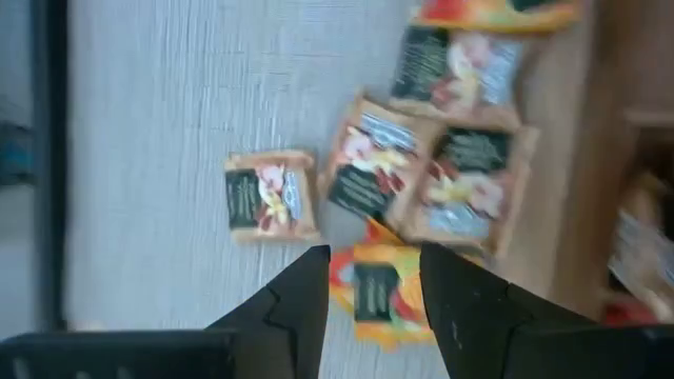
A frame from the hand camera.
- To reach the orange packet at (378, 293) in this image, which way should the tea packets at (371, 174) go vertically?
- down
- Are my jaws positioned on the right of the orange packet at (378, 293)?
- no
